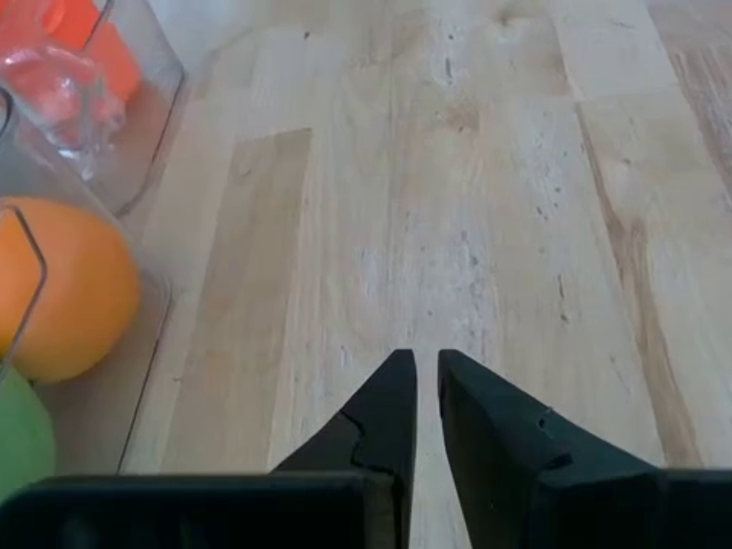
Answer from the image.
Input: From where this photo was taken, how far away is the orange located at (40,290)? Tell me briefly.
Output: Maybe 187 millimeters.
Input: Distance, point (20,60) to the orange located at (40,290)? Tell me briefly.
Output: Around 139 millimeters.
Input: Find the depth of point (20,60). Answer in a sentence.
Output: I'd say 250 millimeters.
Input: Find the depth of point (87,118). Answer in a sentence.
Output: That's 285 millimeters.
